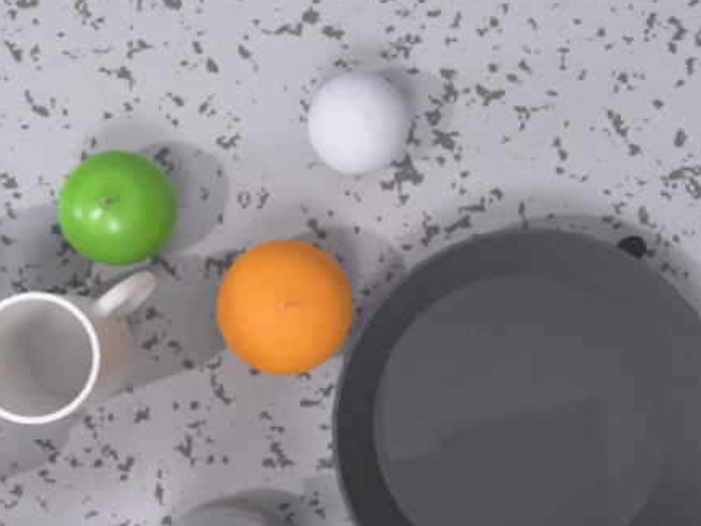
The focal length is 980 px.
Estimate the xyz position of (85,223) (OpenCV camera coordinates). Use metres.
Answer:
(-0.151, -0.022, 0.558)

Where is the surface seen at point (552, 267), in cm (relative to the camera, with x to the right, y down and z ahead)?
(12.6, 0.2, 61.1)

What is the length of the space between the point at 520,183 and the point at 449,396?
0.472 feet

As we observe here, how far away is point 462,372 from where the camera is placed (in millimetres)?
618

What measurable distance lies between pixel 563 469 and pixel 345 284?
0.185m

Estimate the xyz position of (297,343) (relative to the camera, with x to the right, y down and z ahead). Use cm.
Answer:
(-3.0, 4.5, 55.1)

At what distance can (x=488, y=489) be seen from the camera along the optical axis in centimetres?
61.5

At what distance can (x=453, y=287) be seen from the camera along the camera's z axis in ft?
2.023

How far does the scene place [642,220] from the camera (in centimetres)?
63.1

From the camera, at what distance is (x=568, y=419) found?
0.618 meters

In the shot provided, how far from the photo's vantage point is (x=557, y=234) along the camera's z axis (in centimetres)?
58.3

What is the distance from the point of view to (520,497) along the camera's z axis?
61.5cm

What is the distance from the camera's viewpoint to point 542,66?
0.634 metres

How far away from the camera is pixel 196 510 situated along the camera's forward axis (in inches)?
23.27
